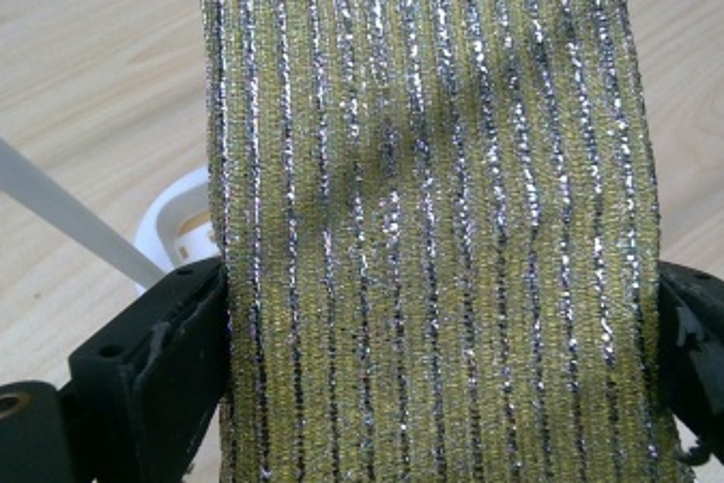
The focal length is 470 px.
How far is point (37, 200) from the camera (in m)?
0.094
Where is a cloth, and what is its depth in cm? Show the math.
Position in the image: (435, 202)
Edge pixels: (226, 262), (656, 251)
Apparent span = √((656 - 226)² + (262 - 251)²) = 430 px
Real span ≈ 7.6 cm
Depth = focal length × real span / apparent span = 470 × 7.6 / 430 = 8.3 cm
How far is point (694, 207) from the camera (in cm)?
19.4
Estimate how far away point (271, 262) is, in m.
0.081
